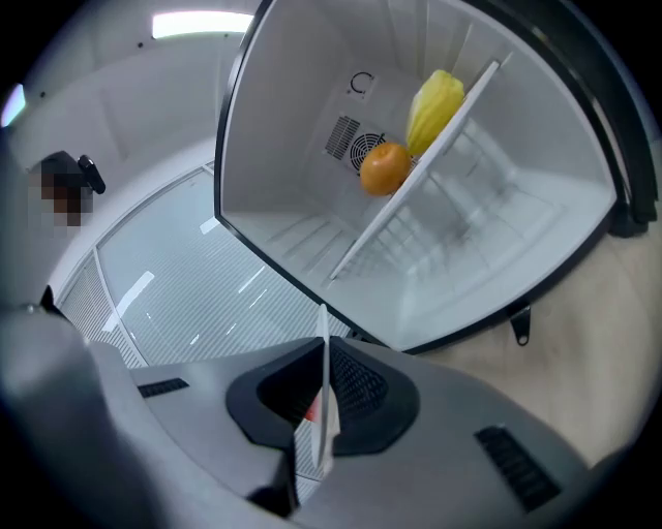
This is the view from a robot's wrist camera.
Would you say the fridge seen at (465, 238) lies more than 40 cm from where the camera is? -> Nope
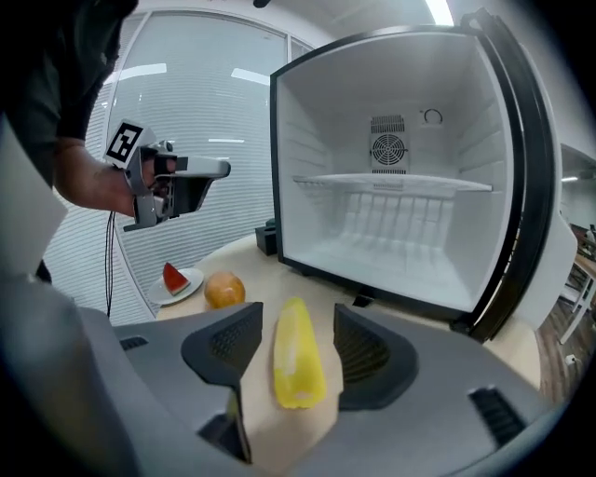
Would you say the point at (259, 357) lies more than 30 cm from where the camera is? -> Nope
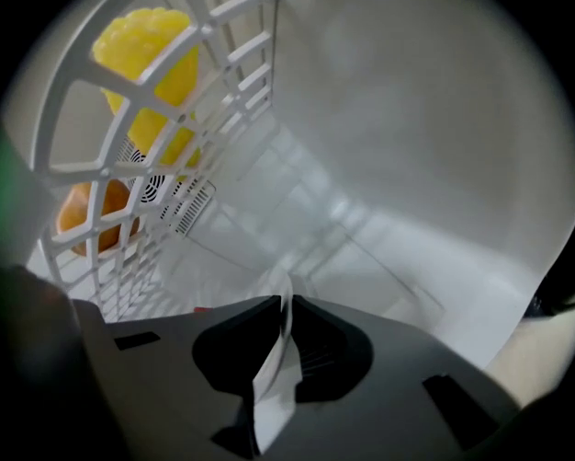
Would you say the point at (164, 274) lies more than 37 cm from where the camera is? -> Nope
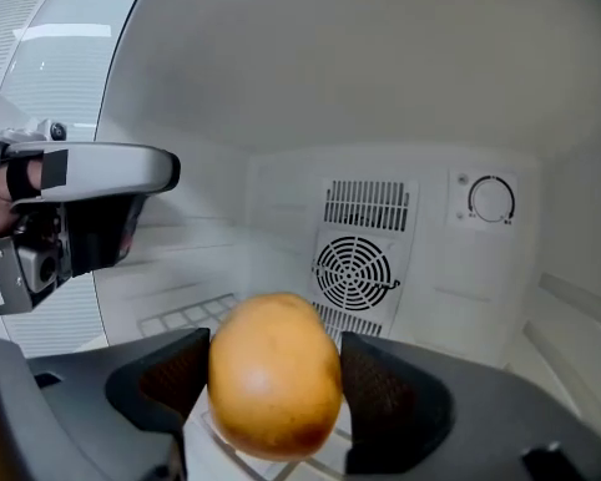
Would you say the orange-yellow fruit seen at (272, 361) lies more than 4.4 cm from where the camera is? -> Yep
